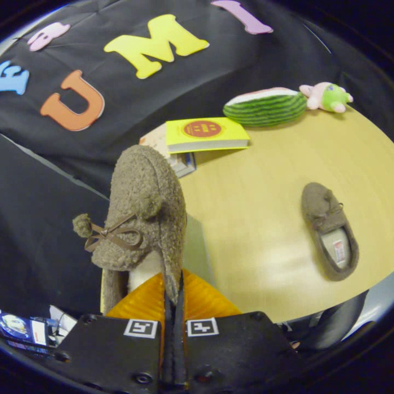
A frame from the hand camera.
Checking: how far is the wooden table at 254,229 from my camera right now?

40.1 cm.

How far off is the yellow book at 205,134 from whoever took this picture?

53.2 cm.

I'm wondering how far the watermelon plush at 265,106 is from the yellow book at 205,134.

22.1 cm.

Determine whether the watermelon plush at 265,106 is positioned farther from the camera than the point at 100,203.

No.

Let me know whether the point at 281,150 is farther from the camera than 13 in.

Yes.

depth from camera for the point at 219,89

62.8 cm.

